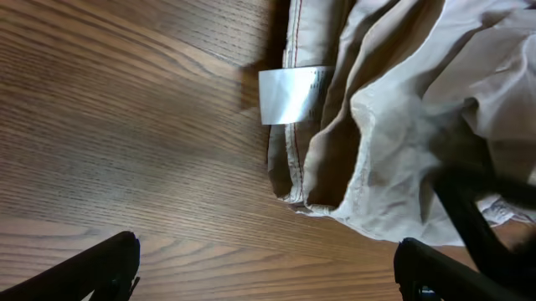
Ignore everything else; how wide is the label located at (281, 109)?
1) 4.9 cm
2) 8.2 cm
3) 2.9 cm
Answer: 1)
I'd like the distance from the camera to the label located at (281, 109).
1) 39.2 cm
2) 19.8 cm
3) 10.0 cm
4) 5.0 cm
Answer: 2)
